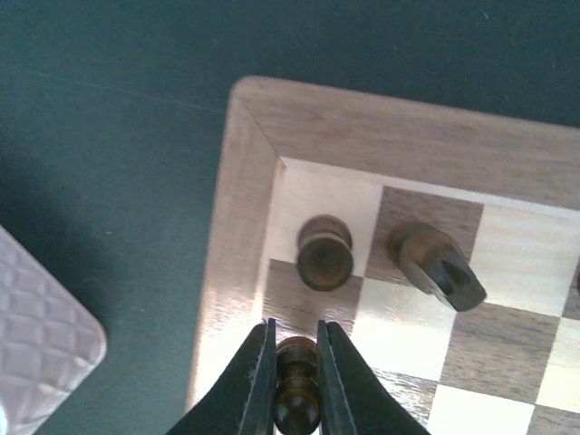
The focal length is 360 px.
Is the surface at (304,399) further back in the scene than the surface at (478,222)?
no

If I'm looking through this camera, how far away is the surface at (124,406)? Roughly is fine.
0.16m

I'd like the distance from the camera to the surface at (268,223). Roughly is fine.
0.11m

please estimate depth for the surface at (420,226)
Roughly is fine.
0.10m

how far away is the surface at (357,301) from the surface at (268,223)
Roughly is fine.
0.04m

What's the z-distance of the surface at (357,301) from the camera? Roughly is fine.
0.11m

